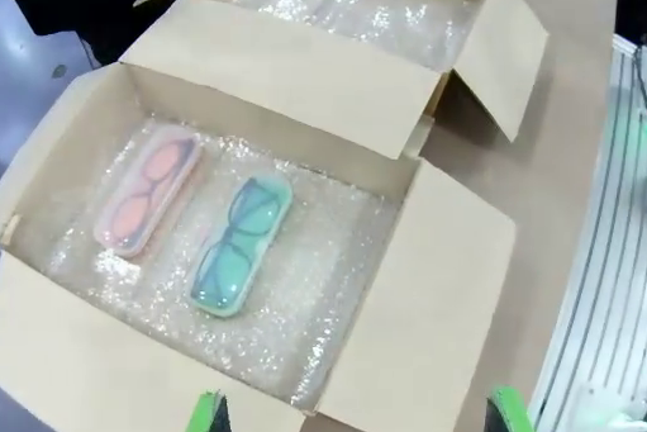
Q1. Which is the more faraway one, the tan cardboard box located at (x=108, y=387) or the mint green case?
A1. mint green case

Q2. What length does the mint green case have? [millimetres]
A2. 158

